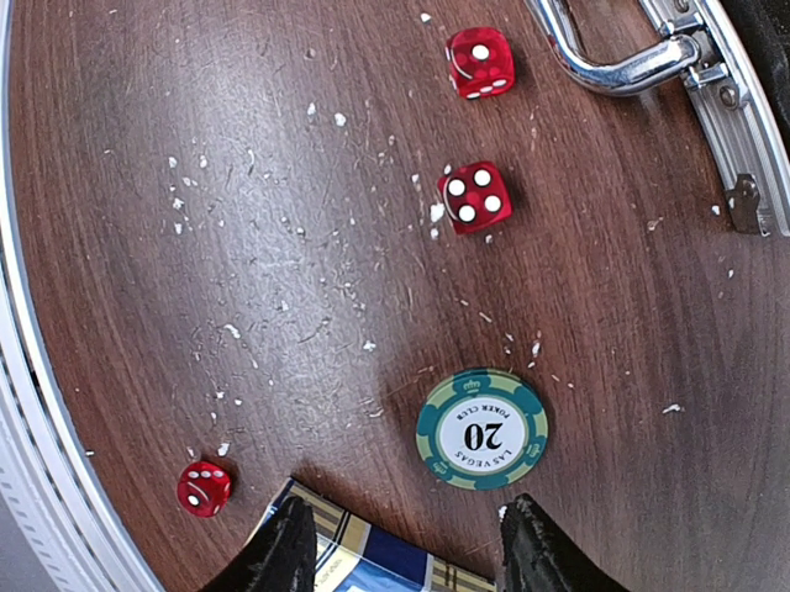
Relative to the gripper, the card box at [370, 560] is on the left.
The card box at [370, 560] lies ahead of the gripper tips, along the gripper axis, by 11 millimeters.
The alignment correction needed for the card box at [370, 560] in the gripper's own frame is 12 millimeters left and 41 millimeters down.
